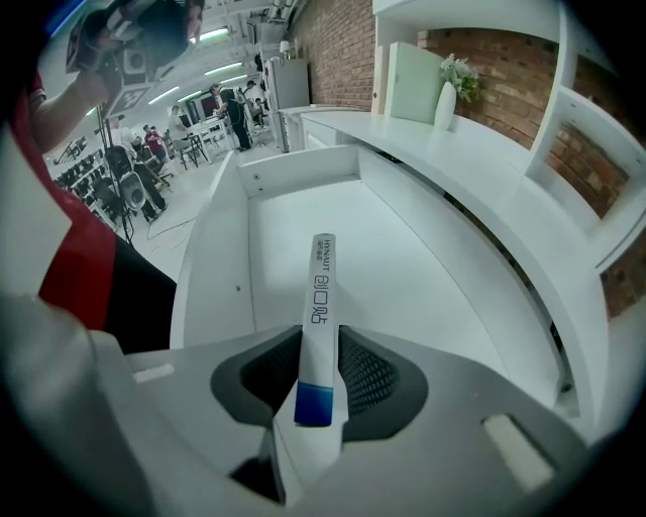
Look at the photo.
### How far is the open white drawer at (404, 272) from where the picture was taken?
Estimated at 211 mm.

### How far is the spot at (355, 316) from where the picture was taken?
Estimated at 179 mm.

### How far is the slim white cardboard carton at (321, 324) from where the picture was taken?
Estimated at 101 mm.

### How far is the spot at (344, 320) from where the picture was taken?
Estimated at 177 mm.

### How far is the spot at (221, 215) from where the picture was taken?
Estimated at 162 mm.

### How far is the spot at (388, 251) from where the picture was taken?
Estimated at 234 mm.

